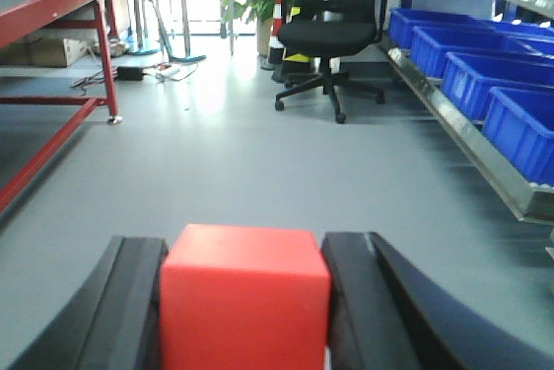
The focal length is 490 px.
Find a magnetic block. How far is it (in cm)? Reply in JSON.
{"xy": [243, 290], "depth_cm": 8.9}
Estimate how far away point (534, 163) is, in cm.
133.9
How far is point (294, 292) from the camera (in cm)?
9.0
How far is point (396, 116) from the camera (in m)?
2.614
